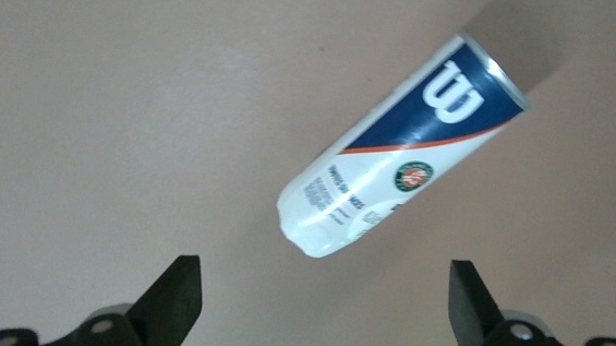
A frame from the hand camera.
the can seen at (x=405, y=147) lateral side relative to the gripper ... right
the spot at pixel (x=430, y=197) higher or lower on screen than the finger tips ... higher
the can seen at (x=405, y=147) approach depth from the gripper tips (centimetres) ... 13.5
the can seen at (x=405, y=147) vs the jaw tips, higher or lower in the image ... higher
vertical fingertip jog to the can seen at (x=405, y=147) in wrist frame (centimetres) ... up: 3.4
